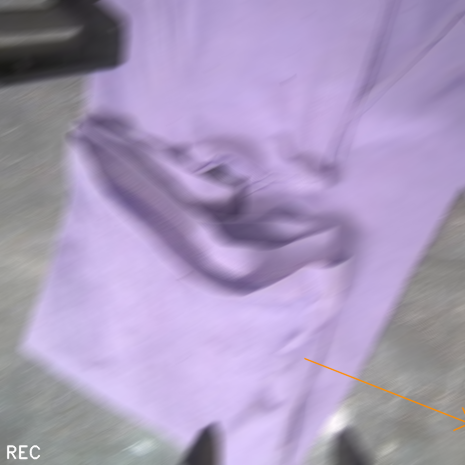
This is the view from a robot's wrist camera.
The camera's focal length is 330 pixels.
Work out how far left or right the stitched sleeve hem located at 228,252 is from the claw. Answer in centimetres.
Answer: left by 3.3 cm
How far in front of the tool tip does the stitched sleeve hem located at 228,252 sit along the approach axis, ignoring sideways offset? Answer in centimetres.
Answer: 15.1 cm
